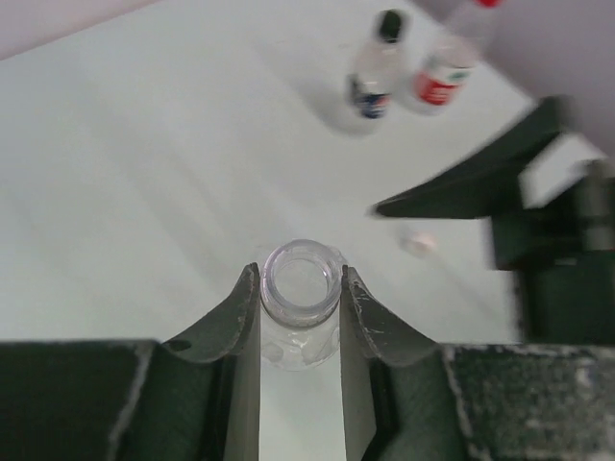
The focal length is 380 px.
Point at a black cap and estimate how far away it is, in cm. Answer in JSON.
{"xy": [391, 19], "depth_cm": 38.9}
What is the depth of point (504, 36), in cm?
62.2
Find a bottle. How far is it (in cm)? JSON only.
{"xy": [466, 34], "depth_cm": 44.3}
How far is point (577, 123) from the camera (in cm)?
60.6
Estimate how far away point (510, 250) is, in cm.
22.6
